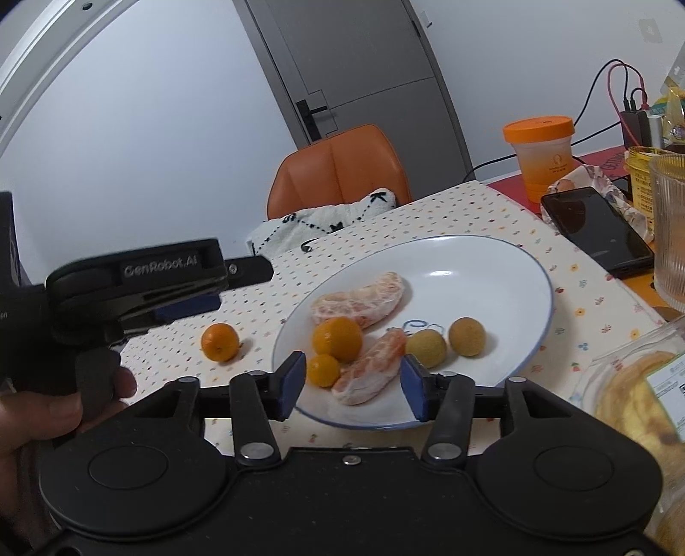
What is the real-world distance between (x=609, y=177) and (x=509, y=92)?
85.1 cm

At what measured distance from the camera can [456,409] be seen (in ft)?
0.245

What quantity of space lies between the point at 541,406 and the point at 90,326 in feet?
0.593

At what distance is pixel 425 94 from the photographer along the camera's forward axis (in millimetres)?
1502

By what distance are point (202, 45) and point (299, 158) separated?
116.9cm

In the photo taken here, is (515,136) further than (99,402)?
Yes

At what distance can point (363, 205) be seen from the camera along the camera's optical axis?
33.88 inches

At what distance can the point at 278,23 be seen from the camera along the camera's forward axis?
4.146 feet

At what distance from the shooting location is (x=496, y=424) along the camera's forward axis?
155mm

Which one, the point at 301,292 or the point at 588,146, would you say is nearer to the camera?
the point at 301,292

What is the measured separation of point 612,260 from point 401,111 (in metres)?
1.623

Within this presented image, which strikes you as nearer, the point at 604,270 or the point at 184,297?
the point at 184,297

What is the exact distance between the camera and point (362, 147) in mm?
892

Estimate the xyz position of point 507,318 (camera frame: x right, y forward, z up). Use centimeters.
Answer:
(10.9, 20.6, -2.5)

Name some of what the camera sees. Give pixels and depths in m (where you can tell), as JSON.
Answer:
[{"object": "black phone", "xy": [595, 231], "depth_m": 0.239}, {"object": "white plate", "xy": [492, 274], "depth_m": 0.242}, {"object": "ribbed glass", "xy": [670, 231]}, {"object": "orange-lidded cup", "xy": [542, 150], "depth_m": 0.323}]

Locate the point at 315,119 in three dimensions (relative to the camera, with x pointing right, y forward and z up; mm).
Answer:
(-193, 1542, 871)

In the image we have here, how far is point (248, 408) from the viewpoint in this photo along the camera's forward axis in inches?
2.89

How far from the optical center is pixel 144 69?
1278mm
